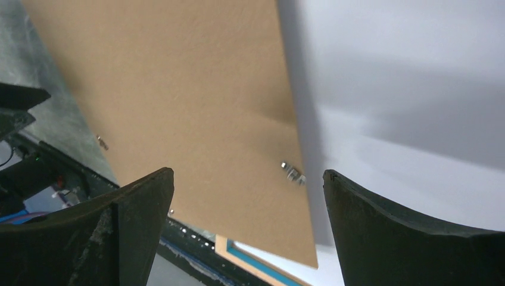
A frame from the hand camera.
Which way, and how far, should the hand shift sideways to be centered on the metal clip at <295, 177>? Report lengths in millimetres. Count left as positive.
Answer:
-34
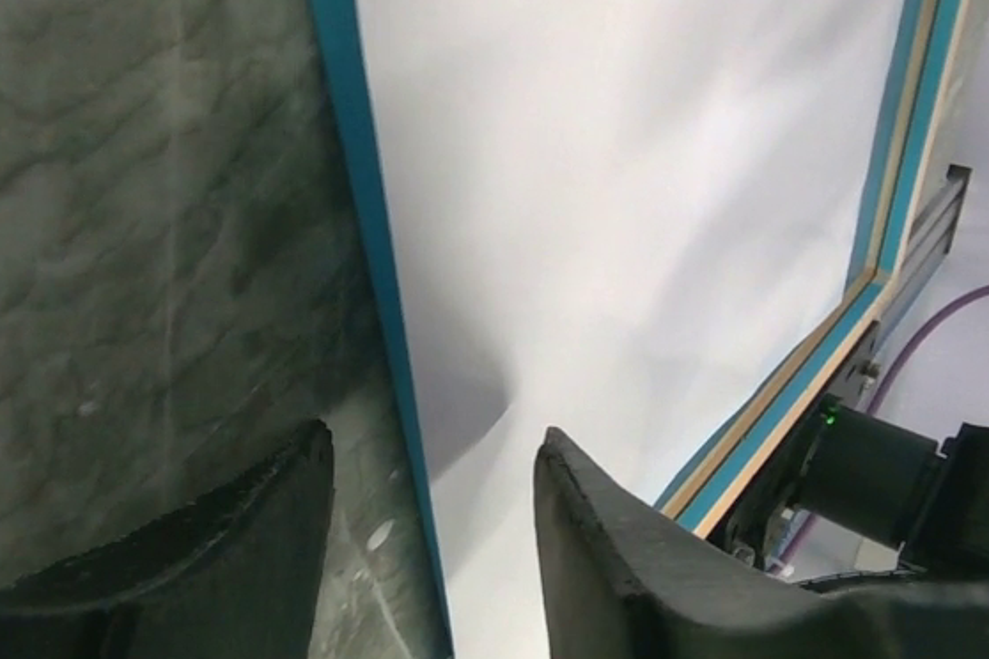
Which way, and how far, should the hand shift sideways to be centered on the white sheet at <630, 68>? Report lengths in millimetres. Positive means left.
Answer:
-45
